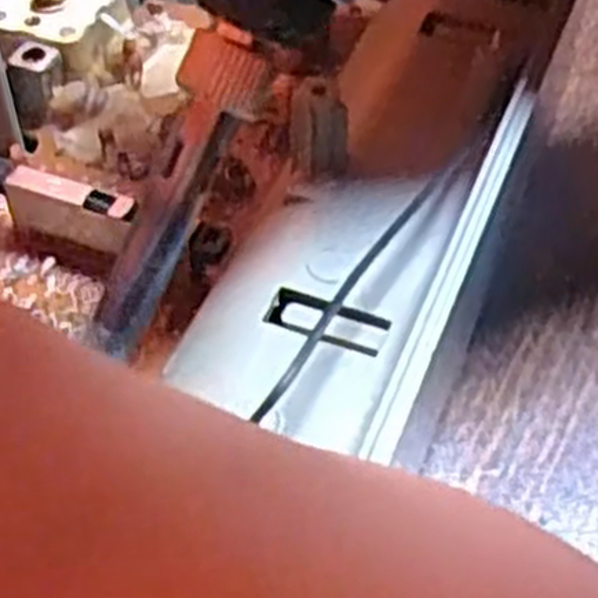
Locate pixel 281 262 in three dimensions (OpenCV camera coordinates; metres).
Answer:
(-0.003, -0.005, 0.164)

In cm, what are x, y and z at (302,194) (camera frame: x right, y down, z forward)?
(0.0, -1.6, 17.1)

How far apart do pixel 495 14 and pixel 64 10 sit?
8.0 cm

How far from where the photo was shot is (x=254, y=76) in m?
0.144

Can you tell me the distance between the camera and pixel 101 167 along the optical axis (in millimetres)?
198

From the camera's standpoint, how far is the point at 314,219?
0.168m

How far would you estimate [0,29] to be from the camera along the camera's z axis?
206mm

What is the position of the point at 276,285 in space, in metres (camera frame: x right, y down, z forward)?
(-0.003, -0.002, 0.160)

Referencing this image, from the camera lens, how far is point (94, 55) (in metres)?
0.209

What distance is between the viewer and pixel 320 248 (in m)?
0.164

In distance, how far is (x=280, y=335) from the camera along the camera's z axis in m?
0.153

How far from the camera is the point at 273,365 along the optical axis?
152 mm

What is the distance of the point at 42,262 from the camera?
183 millimetres
